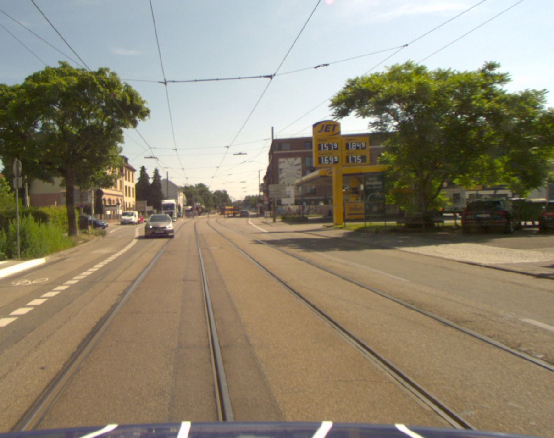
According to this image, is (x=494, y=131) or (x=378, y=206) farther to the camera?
(x=378, y=206)

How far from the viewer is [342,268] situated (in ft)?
39.3

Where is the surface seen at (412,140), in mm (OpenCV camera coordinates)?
(5554, -3430, 19910)

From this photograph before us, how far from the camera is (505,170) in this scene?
85.6 ft

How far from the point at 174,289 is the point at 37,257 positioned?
7.43 metres

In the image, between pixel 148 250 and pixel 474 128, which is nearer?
pixel 148 250

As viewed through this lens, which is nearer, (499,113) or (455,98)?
(499,113)

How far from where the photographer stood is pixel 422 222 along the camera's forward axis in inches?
946

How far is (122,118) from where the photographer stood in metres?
23.1

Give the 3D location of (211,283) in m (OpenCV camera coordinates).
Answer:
(-1.59, 1.48, 9.51)

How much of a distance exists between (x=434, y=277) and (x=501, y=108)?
13.5 metres

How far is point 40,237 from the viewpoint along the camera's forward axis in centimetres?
1428

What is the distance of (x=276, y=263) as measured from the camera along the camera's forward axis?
1316cm

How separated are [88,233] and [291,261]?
18.2 m

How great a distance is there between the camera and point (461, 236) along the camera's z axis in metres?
22.1

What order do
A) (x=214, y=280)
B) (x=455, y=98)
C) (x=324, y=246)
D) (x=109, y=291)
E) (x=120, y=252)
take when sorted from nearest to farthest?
(x=109, y=291)
(x=214, y=280)
(x=120, y=252)
(x=324, y=246)
(x=455, y=98)

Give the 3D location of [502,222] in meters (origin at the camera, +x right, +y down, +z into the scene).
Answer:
(9.33, 0.16, 20.72)

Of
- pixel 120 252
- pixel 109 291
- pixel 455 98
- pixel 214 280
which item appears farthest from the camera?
pixel 455 98

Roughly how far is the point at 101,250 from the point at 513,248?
51.6 ft

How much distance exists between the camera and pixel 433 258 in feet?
47.7

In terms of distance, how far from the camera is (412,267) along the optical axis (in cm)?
1263

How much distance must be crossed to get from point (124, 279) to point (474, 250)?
12.2m

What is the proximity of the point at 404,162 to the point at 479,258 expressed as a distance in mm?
15280
